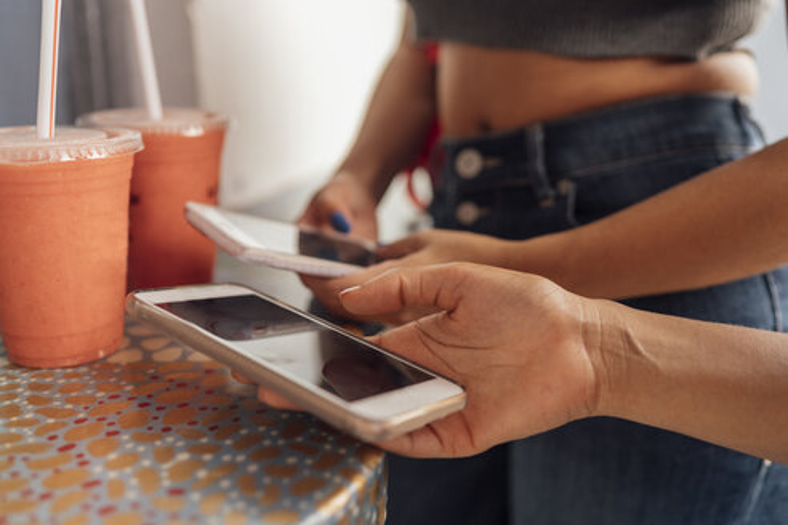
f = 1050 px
I need the width of the belt loop at (538,165). [cm] Answer: Probably around 1.0 cm.
Length of the orange drink in cup at (168,192), in cm? Answer: Approximately 9.8 cm.
Give an estimate of the overall length of the clear plastic lid at (160,127). [cm] Answer: I'd guess 8.2 cm.
From end to end, how long is the belt loop at (538,165), in cm? Answer: It's about 5.2 cm long.
